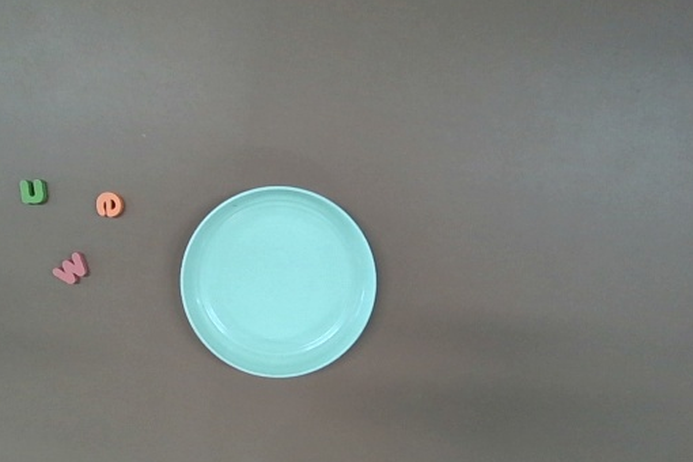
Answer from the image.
I need the width of the plate near (x=277, y=279).
(1) 0.093 m (2) 0.198 m

2

